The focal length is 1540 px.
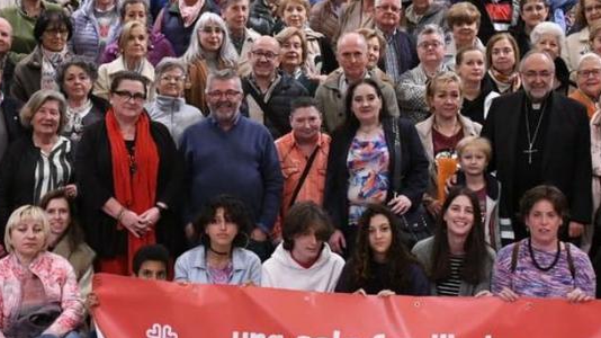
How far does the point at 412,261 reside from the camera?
7.90m

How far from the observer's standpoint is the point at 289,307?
769cm

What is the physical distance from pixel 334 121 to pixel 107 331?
2.28m

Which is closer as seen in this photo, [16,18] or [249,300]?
[249,300]

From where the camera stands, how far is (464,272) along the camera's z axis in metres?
7.99

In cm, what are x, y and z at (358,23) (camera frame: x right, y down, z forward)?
(41, -104, 1098)

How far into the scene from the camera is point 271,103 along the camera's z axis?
31.2 ft

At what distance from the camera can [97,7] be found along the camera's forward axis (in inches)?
423

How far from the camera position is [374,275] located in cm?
785

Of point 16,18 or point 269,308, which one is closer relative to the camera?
point 269,308

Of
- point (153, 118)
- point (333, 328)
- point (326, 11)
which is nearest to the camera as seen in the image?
point (333, 328)

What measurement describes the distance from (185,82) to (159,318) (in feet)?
7.05

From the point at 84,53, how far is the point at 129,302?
324cm

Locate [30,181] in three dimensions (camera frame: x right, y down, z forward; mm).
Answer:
(-1519, 74, 8684)

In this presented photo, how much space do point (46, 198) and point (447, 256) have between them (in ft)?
7.39

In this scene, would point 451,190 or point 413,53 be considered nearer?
point 451,190

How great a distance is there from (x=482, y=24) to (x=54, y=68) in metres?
3.27

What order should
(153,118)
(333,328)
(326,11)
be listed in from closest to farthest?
1. (333,328)
2. (153,118)
3. (326,11)

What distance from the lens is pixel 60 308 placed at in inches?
314

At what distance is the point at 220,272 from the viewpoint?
800cm

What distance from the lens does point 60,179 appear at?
875 centimetres

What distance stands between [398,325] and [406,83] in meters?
2.40

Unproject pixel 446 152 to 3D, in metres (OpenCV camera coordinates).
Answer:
(0.84, -0.09, 8.89)
